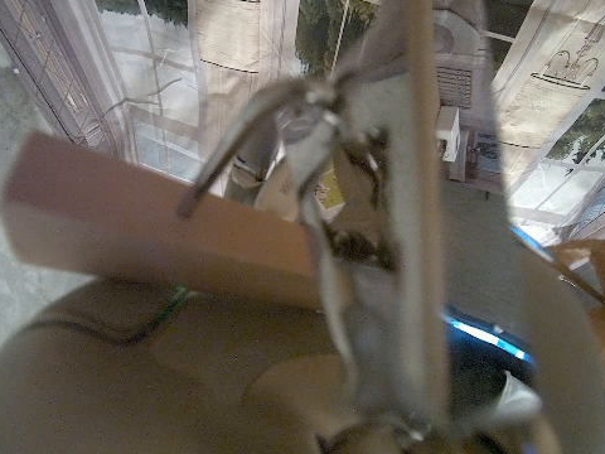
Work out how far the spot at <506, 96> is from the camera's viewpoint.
49.4 centimeters.
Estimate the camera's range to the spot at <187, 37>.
52.3 centimeters.
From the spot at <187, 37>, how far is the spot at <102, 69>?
22.1 centimeters.
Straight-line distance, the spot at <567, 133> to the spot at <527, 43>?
20.6 centimeters.
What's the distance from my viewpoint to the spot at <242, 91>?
56.9 centimeters.
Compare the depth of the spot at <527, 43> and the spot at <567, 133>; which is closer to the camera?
The spot at <527, 43>.
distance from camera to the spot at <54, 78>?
60.7 centimeters.
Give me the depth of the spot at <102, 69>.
59.7 centimeters.
